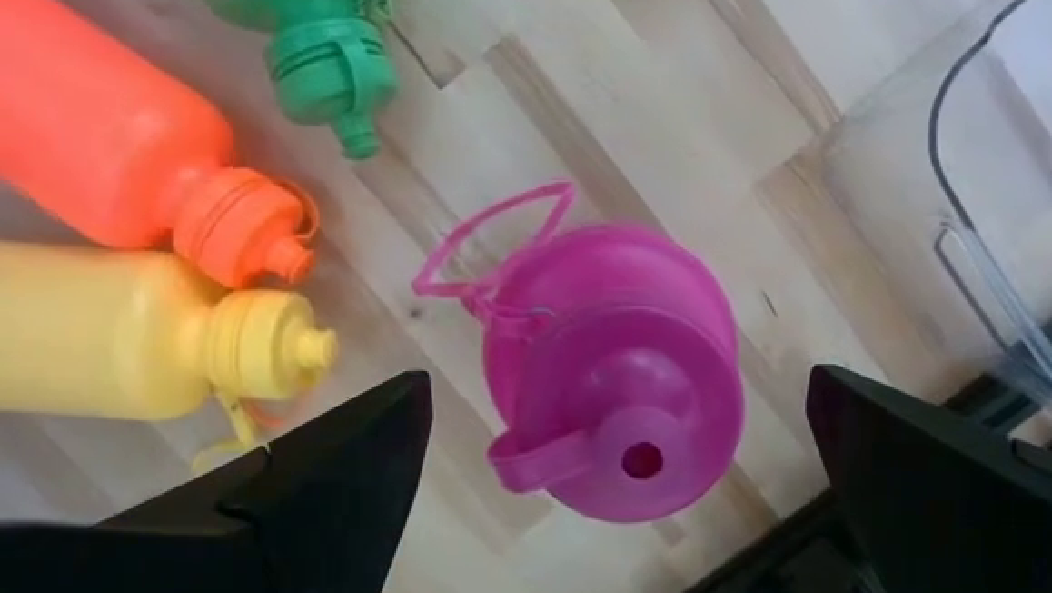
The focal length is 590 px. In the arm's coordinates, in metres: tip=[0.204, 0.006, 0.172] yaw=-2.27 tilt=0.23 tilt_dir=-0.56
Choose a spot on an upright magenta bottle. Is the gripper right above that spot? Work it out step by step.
Upright magenta bottle: at (618, 386)
Spot straight below the gripper: (636, 404)
Error right in the picture ≈ -0.003 m
Error up in the picture ≈ 0.004 m
Picture right, in the arm's axes = (cos(yaw), sin(yaw)) = (cos(-2.27), sin(-2.27)) = (-0.644, -0.765)
Picture up, in the arm's axes = (-sin(yaw), cos(yaw)) = (0.765, -0.644)
Move = error right × picture right + error up × picture up = -0.003 × (-0.644, -0.765) + 0.004 × (0.765, -0.644) = (0.005, 0.000) m
Goal = tip + move = (0.204, 0.006) + (0.005, 0.000) = (0.209, 0.006) m
Distance to move = √(0.005² + 0.000²) = 0.005 m
Lined up (within 0.02 m)? 0.005 < 0.02, so yes
